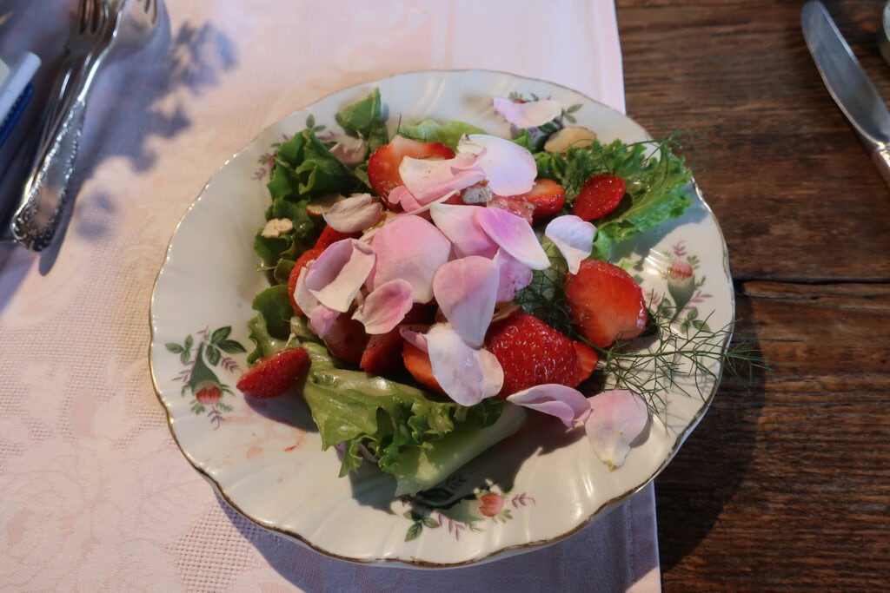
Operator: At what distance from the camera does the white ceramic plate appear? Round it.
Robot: Looks like 28 cm.
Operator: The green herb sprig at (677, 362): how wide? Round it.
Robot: The green herb sprig at (677, 362): about 4 cm.
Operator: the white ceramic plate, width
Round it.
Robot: I'd put it at 24 cm.
